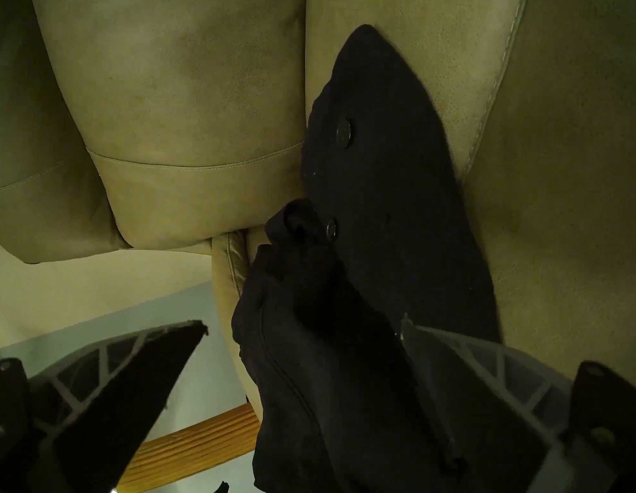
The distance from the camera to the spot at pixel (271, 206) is 52.9 cm.
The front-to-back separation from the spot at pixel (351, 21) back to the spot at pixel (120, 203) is 26.7 cm.
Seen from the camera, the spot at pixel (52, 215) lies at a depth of 46.7 cm.
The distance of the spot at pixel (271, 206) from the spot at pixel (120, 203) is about 27.0 cm.
